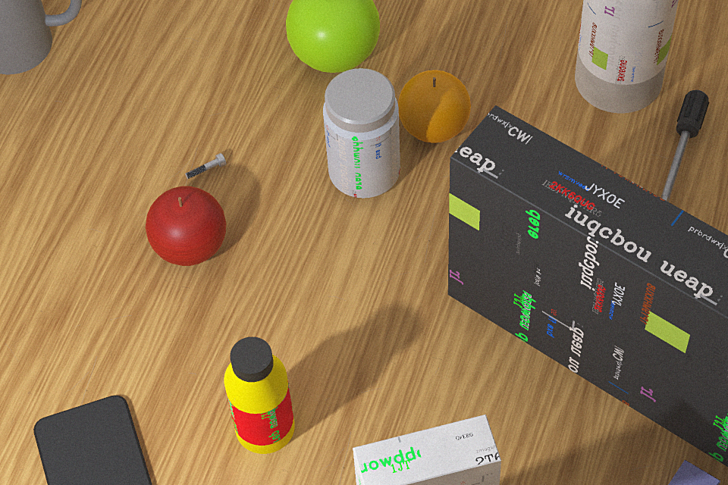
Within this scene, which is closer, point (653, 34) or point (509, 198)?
point (509, 198)

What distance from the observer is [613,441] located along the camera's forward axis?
1.255 metres

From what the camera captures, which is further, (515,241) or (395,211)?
(395,211)

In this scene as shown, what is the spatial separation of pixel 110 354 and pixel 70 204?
150 millimetres

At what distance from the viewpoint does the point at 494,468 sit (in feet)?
3.588

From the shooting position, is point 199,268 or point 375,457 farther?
point 199,268

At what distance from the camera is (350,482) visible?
1.245 metres

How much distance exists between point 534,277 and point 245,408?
232 millimetres

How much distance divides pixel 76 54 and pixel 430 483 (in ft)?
1.934

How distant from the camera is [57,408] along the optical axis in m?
1.287

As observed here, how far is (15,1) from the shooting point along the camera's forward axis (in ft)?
4.581

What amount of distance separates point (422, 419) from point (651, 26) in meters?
0.364

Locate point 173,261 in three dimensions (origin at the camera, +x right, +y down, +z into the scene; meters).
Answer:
(-0.153, 0.016, 1.326)

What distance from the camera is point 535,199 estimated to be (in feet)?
3.755

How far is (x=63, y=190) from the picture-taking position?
4.583ft

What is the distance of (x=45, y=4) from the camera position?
4.947 ft

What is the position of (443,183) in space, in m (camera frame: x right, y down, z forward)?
(0.066, -0.049, 1.387)

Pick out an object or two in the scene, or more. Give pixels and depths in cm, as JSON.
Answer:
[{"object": "bottle", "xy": [258, 396], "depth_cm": 118.7}, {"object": "jar", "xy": [362, 132], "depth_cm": 130.4}]
